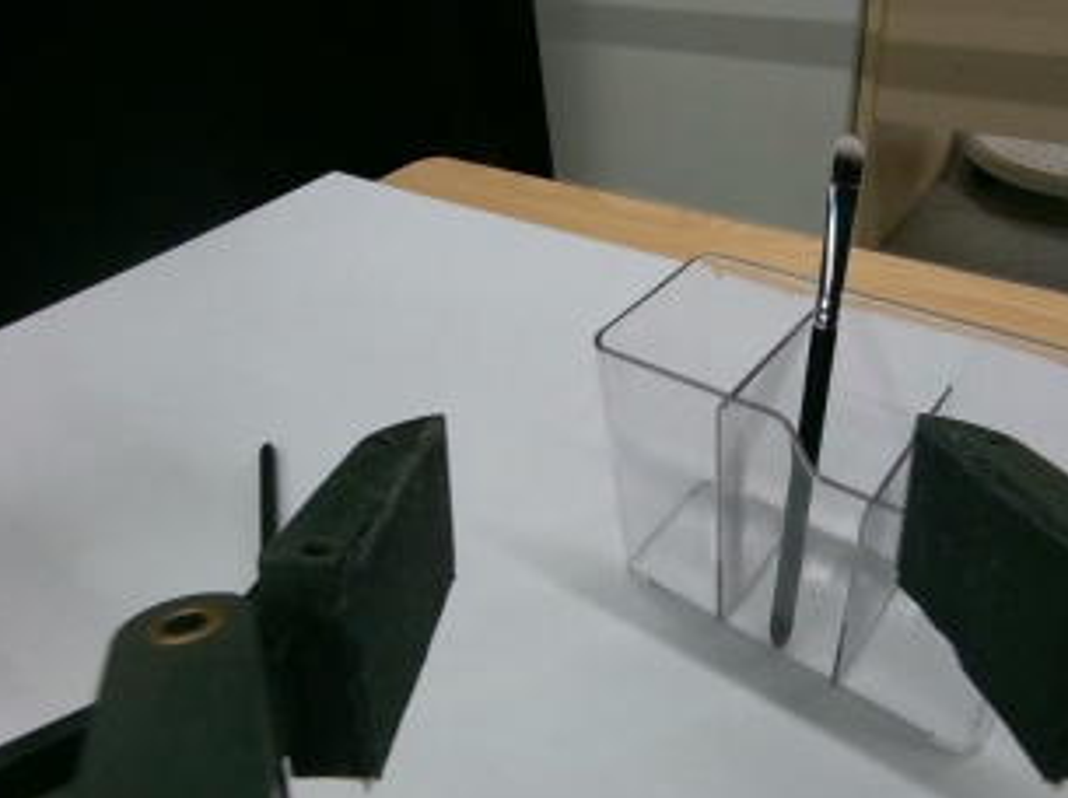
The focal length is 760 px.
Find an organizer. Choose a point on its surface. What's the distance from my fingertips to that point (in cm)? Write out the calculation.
Where the fingertips would meet: pixel (671, 464), depth: about 11.2 cm
Organizer: pixel (702, 351), depth: about 25.4 cm
Forward = object depth - fingertip depth = 25.4 - 11.2 = 14.2 cm
Right of the fingertips: about 2.1 cm
Down from the fingertips: about -2.9 cm
Straight-line distance = sqrt(forward^2 + right^2 + down^2) = sqrt(14.2^2 + 2.1^2 + (-2.9)^2) = 14.6 cm
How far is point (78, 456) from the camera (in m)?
0.361
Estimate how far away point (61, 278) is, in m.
1.120
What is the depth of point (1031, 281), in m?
1.461
